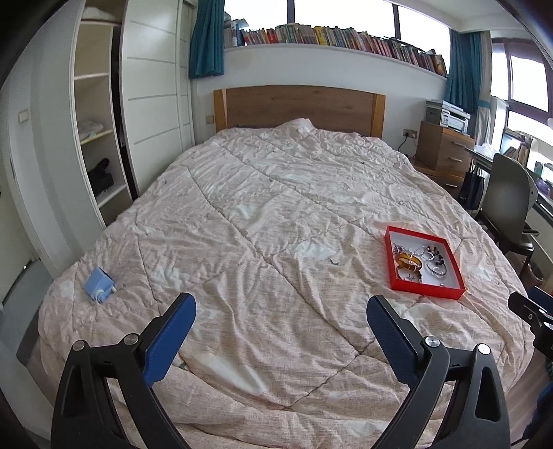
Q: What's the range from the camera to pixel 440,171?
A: The camera is 58.2 inches from pixel 440,171.
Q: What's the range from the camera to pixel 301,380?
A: The camera is 10.5 inches from pixel 301,380.
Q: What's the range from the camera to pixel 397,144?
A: The camera is 69.6 inches from pixel 397,144.
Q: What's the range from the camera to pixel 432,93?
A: The camera is 53.6 inches from pixel 432,93.
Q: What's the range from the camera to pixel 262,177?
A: The camera is 34.8 inches from pixel 262,177.
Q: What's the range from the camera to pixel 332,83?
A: The camera is 59.4 inches from pixel 332,83.
